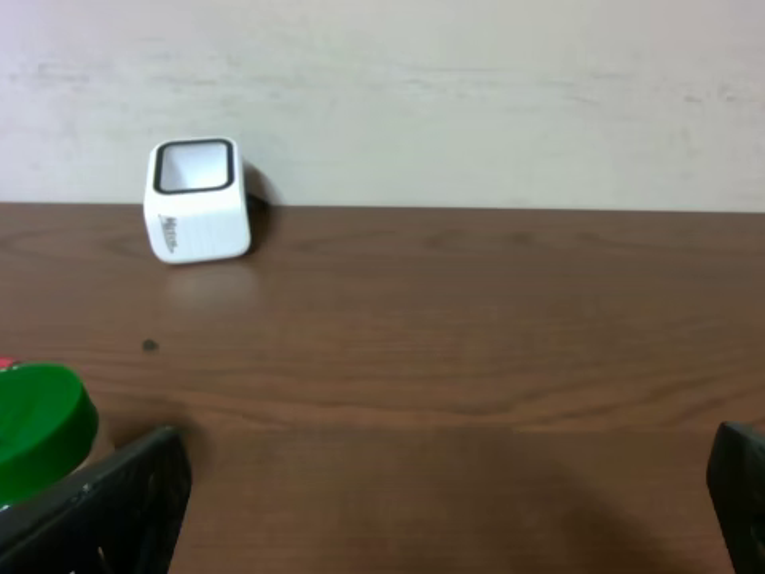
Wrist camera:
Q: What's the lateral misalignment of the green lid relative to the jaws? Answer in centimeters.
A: Roughly 17.5 centimetres to the left for the green lid.
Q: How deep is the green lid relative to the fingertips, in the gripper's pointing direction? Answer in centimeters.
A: 9.5 centimetres forward.
